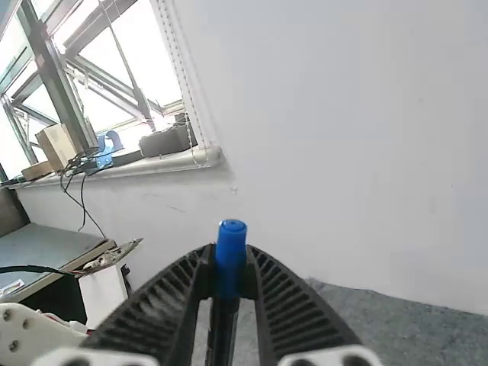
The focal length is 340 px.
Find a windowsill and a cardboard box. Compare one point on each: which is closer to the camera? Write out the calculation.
Windowsill: at (156, 162), depth ≈ 87.5 cm
Cardboard box: at (56, 145), depth ≈ 141.8 cm
Comparison: 87.5 < 141.8
Answer: windowsill
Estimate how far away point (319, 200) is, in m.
0.603
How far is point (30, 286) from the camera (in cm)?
104.2
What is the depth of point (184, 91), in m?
0.727
